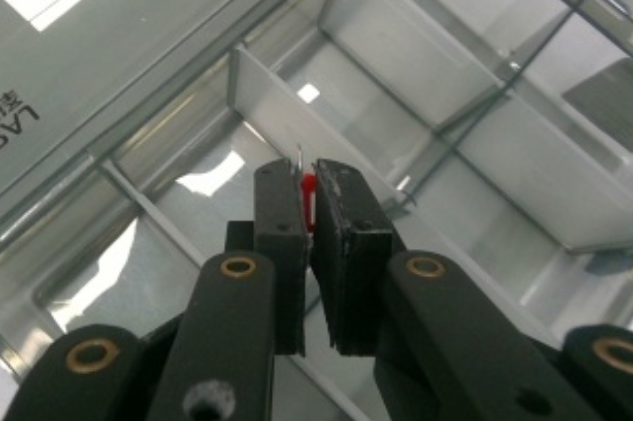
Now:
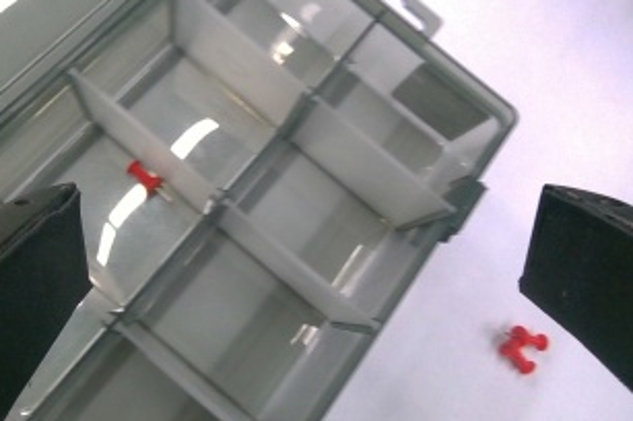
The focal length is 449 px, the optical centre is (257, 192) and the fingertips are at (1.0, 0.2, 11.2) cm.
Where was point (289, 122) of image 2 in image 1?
[453, 120]
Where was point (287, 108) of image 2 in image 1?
[461, 103]
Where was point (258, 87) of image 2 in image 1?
[420, 78]
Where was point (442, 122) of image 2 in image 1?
[628, 131]
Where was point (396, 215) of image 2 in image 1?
[573, 236]
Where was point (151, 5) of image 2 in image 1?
out of view
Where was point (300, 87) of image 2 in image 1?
[491, 79]
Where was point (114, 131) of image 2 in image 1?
[259, 118]
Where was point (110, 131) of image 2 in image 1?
[252, 118]
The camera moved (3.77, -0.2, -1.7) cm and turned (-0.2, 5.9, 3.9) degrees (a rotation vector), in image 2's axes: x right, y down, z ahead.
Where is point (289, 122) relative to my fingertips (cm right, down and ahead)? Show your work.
Same point in image 1: (453, 120)
Lens distortion: small
With the camera's turn undone = (453, 120) rotated by (0.2, -5.9, -3.9) degrees = (395, 110)
Parallax in x = 395 - 289 = 106 px
Pixels from centre = 395 - 257 = 138 px
Depth = (focal length · move right - pixels from centre · move ahead) / parallax = (449 · 3.77 - 138 · (-1.7)) / 106 = (1692.73 - (-234.6)) / 106 = 1927.33 / 106 = 18.2 cm
Right of the camera = (x - centre x) · depth / focal length = (289 - 257) · 18.2 / 449 = 1.3 cm
Down from the camera = (y - centre y) · depth / focal length = (122 - 192) · 18.2 / 449 = -2.8 cm
Offset = (right, down, depth) - fingertips = (1.3, -2.8, 18.2) - (1.0, 0.2, 11.2) = (0.3, -3.0, 7.0) cm
Between the fingers? no
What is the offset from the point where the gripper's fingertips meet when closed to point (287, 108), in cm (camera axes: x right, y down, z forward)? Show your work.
Same point in image 1: (461, 103)
Lens distortion: small
With the camera's turn undone = (461, 103) rotated by (0.2, -5.9, -3.9) degrees = (401, 93)
Parallax in x = 401 - 287 = 114 px
Pixels from centre = 401 - 257 = 144 px
Depth = (focal length · move right - pixels from centre · move ahead) / parallax = (449 · 3.77 - 144 · (-1.7)) / 114 = (1692.73 - (-244.8)) / 114 = 1937.53 / 114 = 17.0 cm
Right of the camera = (x - centre x) · depth / focal length = (287 - 257) · 17.0 / 449 = 1.1 cm
Down from the camera = (y - centre y) · depth / focal length = (108 - 192) · 17.0 / 449 = -3.2 cm
Offset = (right, down, depth) - fingertips = (1.1, -3.2, 17.0) - (1.0, 0.2, 11.2) = (0.1, -3.4, 5.8) cm
Between the fingers? no
